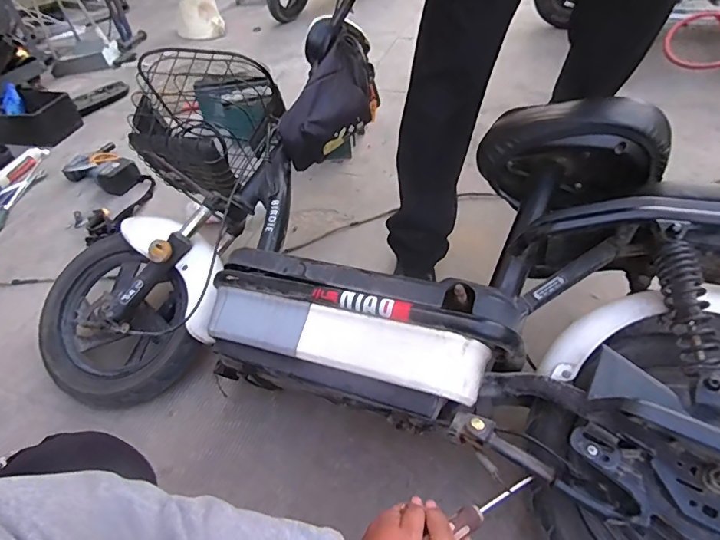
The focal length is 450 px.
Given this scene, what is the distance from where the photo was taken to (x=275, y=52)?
7.038 feet

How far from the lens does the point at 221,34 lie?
7.241 ft

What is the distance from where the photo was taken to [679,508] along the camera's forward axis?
0.499 meters

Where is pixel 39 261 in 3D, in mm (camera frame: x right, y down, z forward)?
(-863, -22, 1167)

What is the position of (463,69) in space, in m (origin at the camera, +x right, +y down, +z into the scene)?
(0.179, -0.348, 0.790)

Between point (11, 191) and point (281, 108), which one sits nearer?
point (281, 108)

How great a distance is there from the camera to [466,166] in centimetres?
122.4

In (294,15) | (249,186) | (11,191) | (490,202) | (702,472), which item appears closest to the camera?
(702,472)

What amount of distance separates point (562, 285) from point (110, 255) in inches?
33.40

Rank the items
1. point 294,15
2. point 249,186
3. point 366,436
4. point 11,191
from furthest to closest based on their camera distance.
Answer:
point 294,15, point 11,191, point 249,186, point 366,436

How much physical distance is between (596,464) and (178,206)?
1.202 m

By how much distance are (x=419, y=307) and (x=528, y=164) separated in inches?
14.37

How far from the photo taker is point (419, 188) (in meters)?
0.903

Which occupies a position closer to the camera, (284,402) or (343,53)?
(284,402)

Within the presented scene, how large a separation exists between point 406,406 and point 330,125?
0.585 meters

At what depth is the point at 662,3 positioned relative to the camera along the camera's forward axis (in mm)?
820

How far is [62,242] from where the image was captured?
1202 mm

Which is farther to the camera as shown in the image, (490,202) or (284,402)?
(490,202)

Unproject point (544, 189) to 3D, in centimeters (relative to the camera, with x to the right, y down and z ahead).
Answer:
(31.1, -13.7, 77.5)

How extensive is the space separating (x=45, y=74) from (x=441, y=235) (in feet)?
6.470

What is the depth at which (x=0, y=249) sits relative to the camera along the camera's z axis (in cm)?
116.2

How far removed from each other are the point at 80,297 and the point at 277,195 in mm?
462

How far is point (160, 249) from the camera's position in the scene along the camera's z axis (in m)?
0.816
